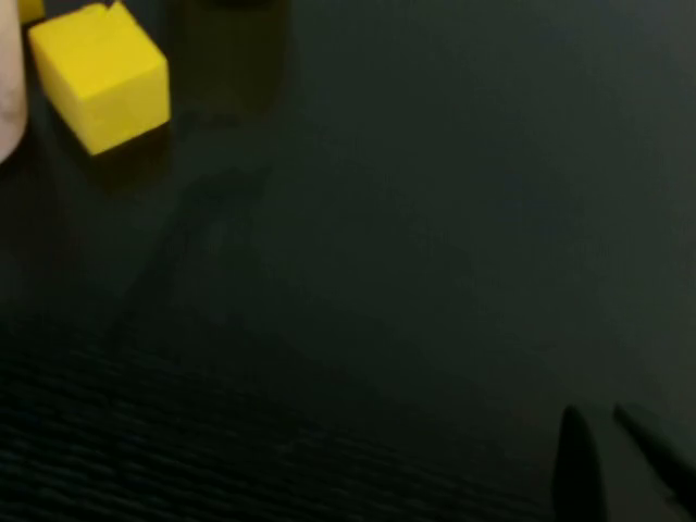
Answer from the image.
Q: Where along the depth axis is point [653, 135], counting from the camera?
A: Roughly 363 millimeters.
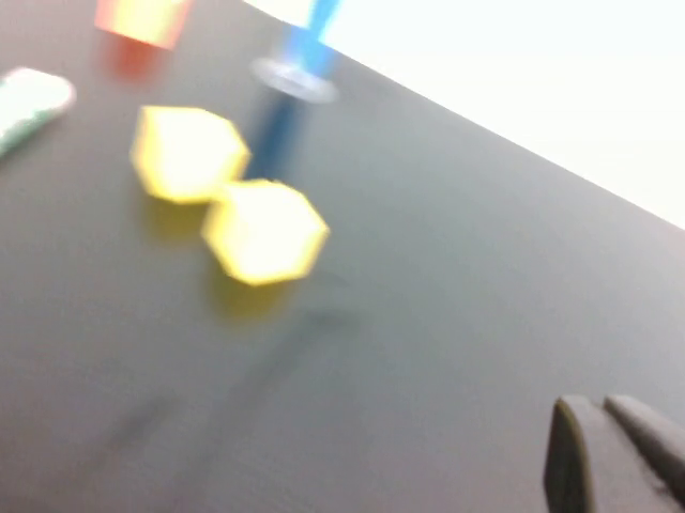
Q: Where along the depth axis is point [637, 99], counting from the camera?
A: Roughly 602 millimeters.
